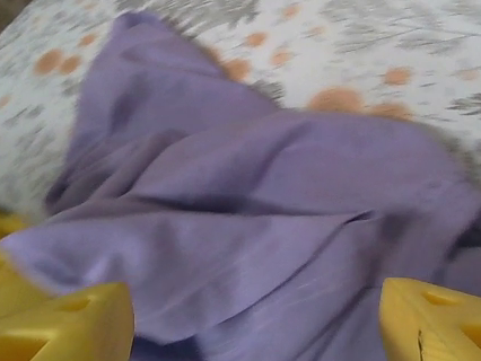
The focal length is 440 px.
### Relative to the gripper, is the cloth at (281, 201) on the left? Write 1 for yes and 0 for no.
0

### Distance from the jaw tips to the cloth at (281, 201) along the approach axis in centimetres?
13.7cm

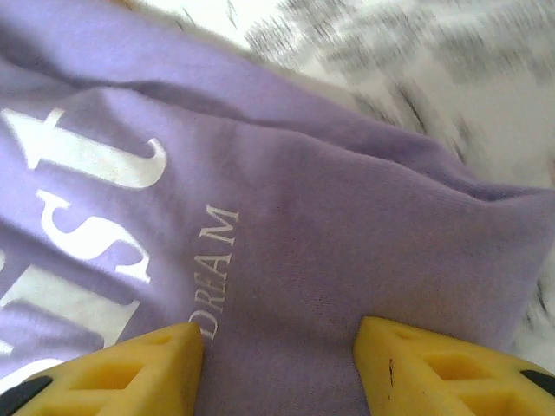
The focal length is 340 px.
### Relative to the gripper, is the lavender t-shirt at (347, 225) on the left? Write 1 for yes and 0 for no.
0

### Distance from the jaw tips to the lavender t-shirt at (347, 225) along the approach axis in centimetres?
1.5cm

